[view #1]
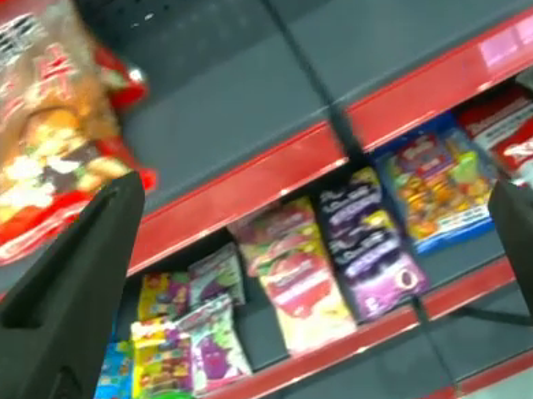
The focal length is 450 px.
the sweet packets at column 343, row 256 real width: 12.0 cm.
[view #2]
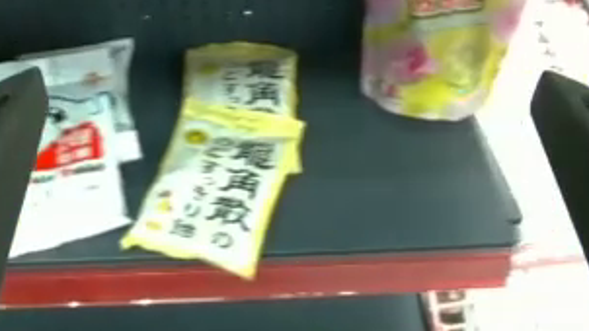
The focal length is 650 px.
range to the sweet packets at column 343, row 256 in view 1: 73.9 cm.
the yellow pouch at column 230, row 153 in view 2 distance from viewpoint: 67.5 cm.
